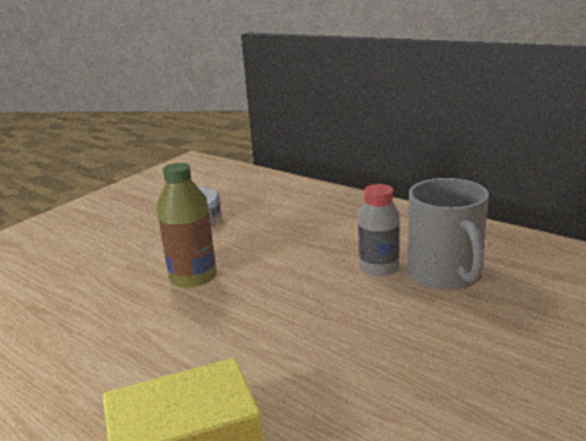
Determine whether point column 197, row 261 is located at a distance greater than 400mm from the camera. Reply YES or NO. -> YES.
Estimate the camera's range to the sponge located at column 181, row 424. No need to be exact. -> 447mm.
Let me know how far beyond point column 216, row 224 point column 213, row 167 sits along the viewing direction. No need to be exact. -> 201mm.
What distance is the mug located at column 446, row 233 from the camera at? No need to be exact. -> 628mm.
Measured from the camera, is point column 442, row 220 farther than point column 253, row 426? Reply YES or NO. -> YES.
